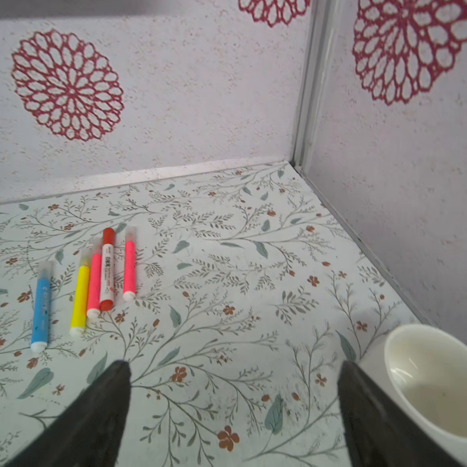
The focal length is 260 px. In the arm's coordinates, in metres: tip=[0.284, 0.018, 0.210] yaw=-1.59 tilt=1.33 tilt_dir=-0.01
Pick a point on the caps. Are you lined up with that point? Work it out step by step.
Caps: pixel (47, 267)
Where the gripper would land if lowered vertically: below the picture
Error right in the picture: about -0.283 m
Error up in the picture: about 0.225 m
Picture right, in the arm's axes = (cos(yaw), sin(yaw)) = (cos(-1.59), sin(-1.59)) = (-0.019, -1.000)
Picture up, in the arm's axes = (-sin(yaw), cos(yaw)) = (1.000, -0.019)
Move = error right * picture right + error up * picture up = -0.283 * (-0.019, -1.000) + 0.225 * (1.000, -0.019) = (0.230, 0.279) m
New position = tip + move = (0.284, 0.018) + (0.230, 0.279) = (0.514, 0.297) m
Distance to move = sqrt(0.230^2 + 0.279^2) = 0.362 m
Lined up (within 0.02 m)? 0.362 >= 0.02, so no
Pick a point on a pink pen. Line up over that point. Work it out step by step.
Pink pen: pixel (94, 283)
Where the gripper would land if lowered vertically: below the picture
Error right in the picture: about -0.194 m
Error up in the picture: about 0.186 m
Picture right, in the arm's axes = (cos(yaw), sin(yaw)) = (cos(-1.59), sin(-1.59)) = (-0.019, -1.000)
Picture up, in the arm's axes = (-sin(yaw), cos(yaw)) = (1.000, -0.019)
Move = error right * picture right + error up * picture up = -0.194 * (-0.019, -1.000) + 0.186 * (1.000, -0.019) = (0.190, 0.190) m
New position = tip + move = (0.284, 0.018) + (0.190, 0.190) = (0.474, 0.208) m
Distance to move = sqrt(0.190^2 + 0.190^2) = 0.269 m
Already lined up (within 0.02 m)? 0.269 >= 0.02, so no
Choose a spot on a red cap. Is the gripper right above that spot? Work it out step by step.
Red cap: pixel (108, 234)
Where the gripper would land if lowered vertically: below the picture
Error right in the picture: about -0.205 m
Error up in the picture: about 0.276 m
Picture right, in the arm's axes = (cos(yaw), sin(yaw)) = (cos(-1.59), sin(-1.59)) = (-0.019, -1.000)
Picture up, in the arm's axes = (-sin(yaw), cos(yaw)) = (1.000, -0.019)
Move = error right * picture right + error up * picture up = -0.205 * (-0.019, -1.000) + 0.276 * (1.000, -0.019) = (0.280, 0.200) m
New position = tip + move = (0.284, 0.018) + (0.280, 0.200) = (0.564, 0.218) m
Distance to move = sqrt(0.280^2 + 0.200^2) = 0.344 m
Lined up (within 0.02 m)? 0.344 >= 0.02, so no
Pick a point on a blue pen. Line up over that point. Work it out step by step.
Blue pen: pixel (41, 308)
Where the gripper would land if lowered vertically: below the picture
Error right in the picture: about -0.248 m
Error up in the picture: about 0.153 m
Picture right, in the arm's axes = (cos(yaw), sin(yaw)) = (cos(-1.59), sin(-1.59)) = (-0.019, -1.000)
Picture up, in the arm's axes = (-sin(yaw), cos(yaw)) = (1.000, -0.019)
Move = error right * picture right + error up * picture up = -0.248 * (-0.019, -1.000) + 0.153 * (1.000, -0.019) = (0.158, 0.245) m
New position = tip + move = (0.284, 0.018) + (0.158, 0.245) = (0.442, 0.263) m
Distance to move = sqrt(0.158^2 + 0.245^2) = 0.292 m
Already lined up (within 0.02 m)? 0.292 >= 0.02, so no
